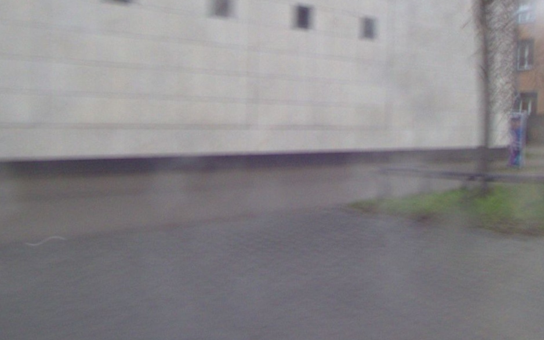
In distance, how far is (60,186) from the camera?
9.30 m

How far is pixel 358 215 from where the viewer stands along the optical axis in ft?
25.5

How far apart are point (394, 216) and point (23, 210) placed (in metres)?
4.78

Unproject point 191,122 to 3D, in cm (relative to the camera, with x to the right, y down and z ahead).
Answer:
(-178, -102, 1276)

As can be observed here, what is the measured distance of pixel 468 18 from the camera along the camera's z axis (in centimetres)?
1836

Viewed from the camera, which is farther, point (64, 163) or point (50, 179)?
point (64, 163)

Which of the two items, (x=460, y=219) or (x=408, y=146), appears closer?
(x=460, y=219)

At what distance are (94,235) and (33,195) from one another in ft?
10.6

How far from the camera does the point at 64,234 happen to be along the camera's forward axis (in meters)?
11.2

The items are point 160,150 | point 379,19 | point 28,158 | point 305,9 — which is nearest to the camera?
point 28,158

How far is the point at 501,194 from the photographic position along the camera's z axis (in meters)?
8.68

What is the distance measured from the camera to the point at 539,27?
37.6 metres

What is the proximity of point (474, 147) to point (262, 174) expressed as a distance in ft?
32.1

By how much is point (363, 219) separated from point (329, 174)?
190 inches

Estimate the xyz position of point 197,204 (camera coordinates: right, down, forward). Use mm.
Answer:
(-1053, 457, 8264)

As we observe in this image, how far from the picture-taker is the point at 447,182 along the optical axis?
38.1 feet

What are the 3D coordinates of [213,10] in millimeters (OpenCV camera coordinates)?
(-1319, -3457, 12783)

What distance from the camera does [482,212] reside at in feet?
25.6

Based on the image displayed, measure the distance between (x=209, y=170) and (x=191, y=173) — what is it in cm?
66

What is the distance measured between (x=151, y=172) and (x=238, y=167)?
2144 millimetres

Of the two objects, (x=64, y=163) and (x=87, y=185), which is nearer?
(x=87, y=185)

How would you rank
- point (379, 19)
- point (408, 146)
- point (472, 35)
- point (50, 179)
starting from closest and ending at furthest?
point (50, 179) → point (379, 19) → point (408, 146) → point (472, 35)

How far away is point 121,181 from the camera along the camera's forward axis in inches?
400
